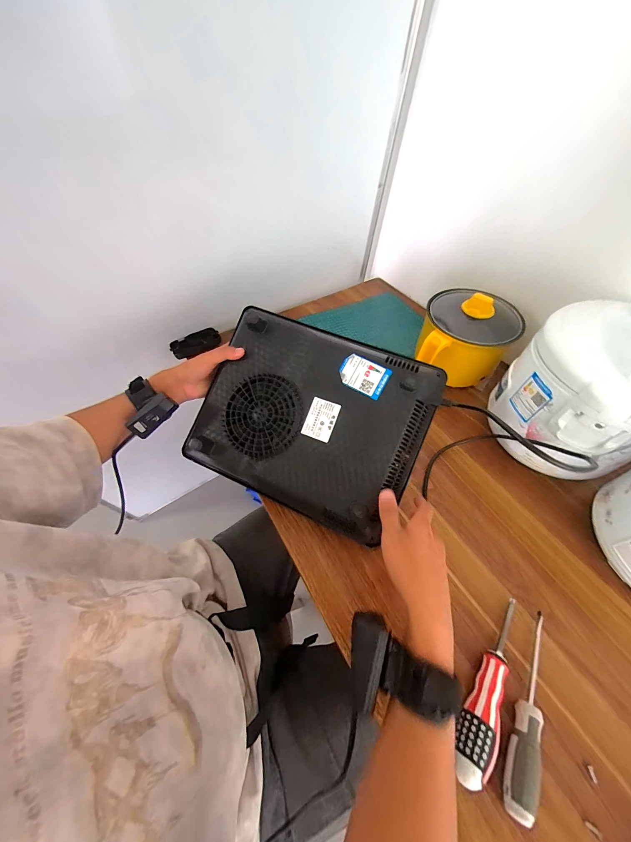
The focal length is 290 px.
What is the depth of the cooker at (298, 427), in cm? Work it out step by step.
Edges: (213, 377), (414, 466)
Real size across the line of sight ≈ 32.9 cm
Size in the image = √((414 - 213)² + (466 - 377)²) = 220 px
Depth = focal length · real size / size in the image = 290 · 32.9 / 220 = 43.4 cm
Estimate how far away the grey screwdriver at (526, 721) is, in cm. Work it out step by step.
Edges: (538, 613), (530, 829)
Real size across the line of sight ≈ 23.3 cm
Size in the image = √((538 - 530)² + (829 - 613)²) = 216 px
Depth = focal length · real size / size in the image = 290 · 23.3 / 216 = 31.3 cm
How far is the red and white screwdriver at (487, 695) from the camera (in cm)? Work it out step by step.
Edges: (508, 602), (486, 783)
Real size across the line of sight ≈ 20.1 cm
Size in the image = √((508 - 486)² + (783 - 602)²) = 182 px
Depth = focal length · real size / size in the image = 290 · 20.1 / 182 = 32.0 cm
